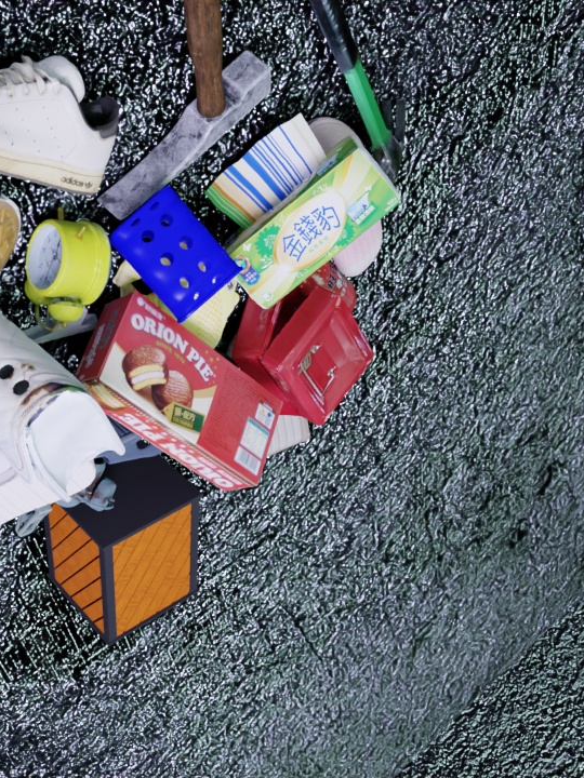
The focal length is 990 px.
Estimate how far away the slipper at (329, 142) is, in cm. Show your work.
Edge pixels: (333, 117), (359, 275)
Actual span across the line of sight ≈ 19.5 cm
Span in pixels = √((359 − 333)² + (275 − 117)²) = 160 px
Distance from the camera = focal length × actual span ÷ span in pixels = 990 × 19.5 ÷ 160 = 120.7 cm
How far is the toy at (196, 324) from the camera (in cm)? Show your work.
Edge pixels: (123, 261), (227, 321)
Actual span across the line of sight ≈ 13.6 cm
Span in pixels = √((227 − 123)² + (321 − 261)²) = 120 px
Distance from the camera = focal length × actual span ÷ span in pixels = 990 × 13.6 ÷ 120 = 112.2 cm
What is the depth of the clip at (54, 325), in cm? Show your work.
Edge pixels: (24, 331), (96, 317)
Actual span across the line of sight ≈ 7.8 cm
Span in pixels = √((96 − 24)² + (331 − 317)²) = 73 px
Distance from the camera = focal length × actual span ÷ span in pixels = 990 × 7.8 ÷ 73 = 105.8 cm
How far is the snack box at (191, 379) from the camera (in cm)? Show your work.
Edge pixels: (93, 331), (264, 463)
Actual span across the line of sight ≈ 23.7 cm
Span in pixels = √((264 − 93)² + (463 − 331)²) = 216 px
Distance from the camera = focal length × actual span ÷ span in pixels = 990 × 23.7 ÷ 216 = 108.6 cm
